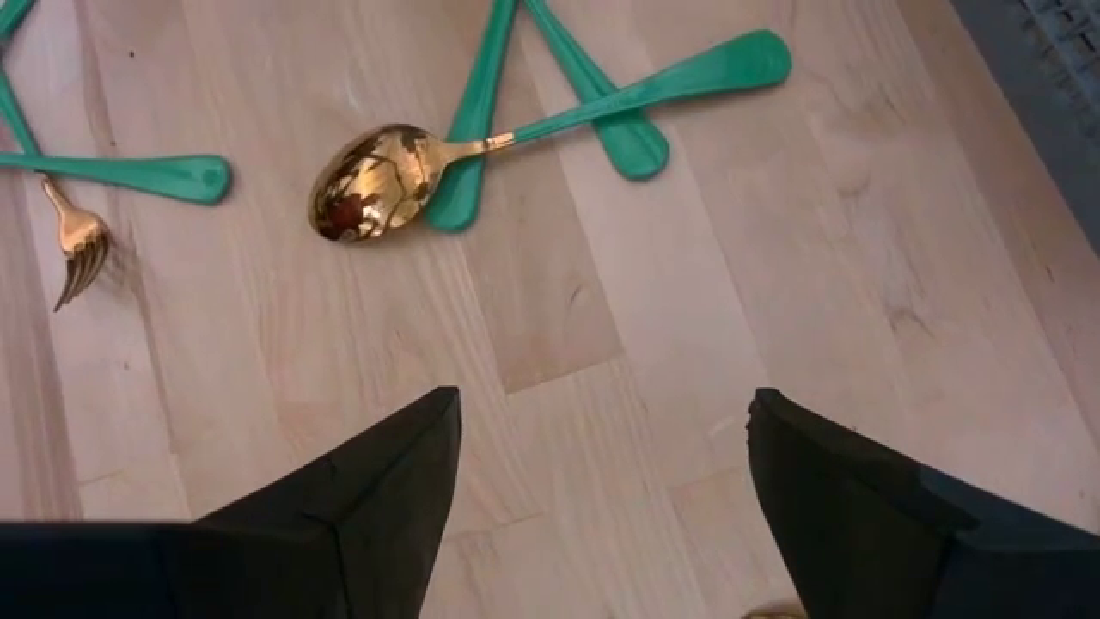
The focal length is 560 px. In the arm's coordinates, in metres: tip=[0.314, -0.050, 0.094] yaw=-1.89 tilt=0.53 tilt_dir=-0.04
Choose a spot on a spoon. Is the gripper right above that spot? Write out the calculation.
Spoon: pixel (372, 181)
Where the gripper would land: (625, 401)
Gap right in the image ~ -0.095 m
Gap up in the image ~ 0.084 m
Image right, in the arm's axes = (cos(yaw), sin(yaw)) = (cos(-1.89), sin(-1.89)) = (-0.314, -0.949)
Image up, in the arm's axes = (-sin(yaw), cos(yaw)) = (0.949, -0.314)
Move = gap right * image right + gap up * image up = -0.095 * (-0.314, -0.949) + 0.084 * (0.949, -0.314) = (0.110, 0.064) m
Goal = tip + move = (0.314, -0.050) + (0.110, 0.064) = (0.424, 0.014) m
Distance to move = sqrt(0.110**2 + 0.064**2) = 0.127 m
Lined up (within 0.02 m)? 0.127 >= 0.02, so no
